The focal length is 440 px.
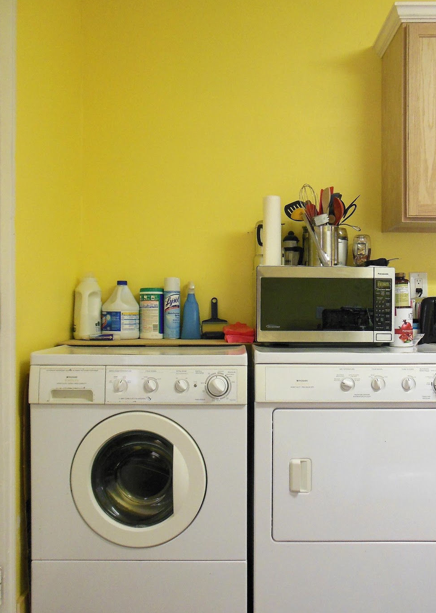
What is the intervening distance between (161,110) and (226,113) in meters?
0.31

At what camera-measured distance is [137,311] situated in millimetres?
2009

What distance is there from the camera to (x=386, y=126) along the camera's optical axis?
6.68ft

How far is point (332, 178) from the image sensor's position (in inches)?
83.2

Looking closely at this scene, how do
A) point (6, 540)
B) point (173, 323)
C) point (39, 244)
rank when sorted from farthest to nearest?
point (173, 323) → point (39, 244) → point (6, 540)

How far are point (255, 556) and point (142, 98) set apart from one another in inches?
78.1

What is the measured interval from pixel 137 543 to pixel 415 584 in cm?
91

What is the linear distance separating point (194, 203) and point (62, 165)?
605mm

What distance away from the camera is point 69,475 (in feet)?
4.62

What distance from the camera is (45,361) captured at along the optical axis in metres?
1.42

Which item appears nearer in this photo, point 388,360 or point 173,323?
point 388,360

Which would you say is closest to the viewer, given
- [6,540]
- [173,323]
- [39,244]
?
[6,540]

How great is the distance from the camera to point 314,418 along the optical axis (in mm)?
1427

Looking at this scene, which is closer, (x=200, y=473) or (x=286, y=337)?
(x=200, y=473)

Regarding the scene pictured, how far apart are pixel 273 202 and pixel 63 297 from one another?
98 centimetres

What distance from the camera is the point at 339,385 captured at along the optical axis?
143 cm

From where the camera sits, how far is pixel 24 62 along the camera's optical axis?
4.87 ft

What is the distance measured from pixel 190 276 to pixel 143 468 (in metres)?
0.94

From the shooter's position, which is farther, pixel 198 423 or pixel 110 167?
pixel 110 167

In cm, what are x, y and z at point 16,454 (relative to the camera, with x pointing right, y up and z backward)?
(-65, -48, -141)

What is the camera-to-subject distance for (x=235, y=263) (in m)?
2.11

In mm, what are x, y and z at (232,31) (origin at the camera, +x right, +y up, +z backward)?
(71, 1314, -2113)

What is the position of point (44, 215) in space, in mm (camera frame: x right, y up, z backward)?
(-657, 342, -1665)
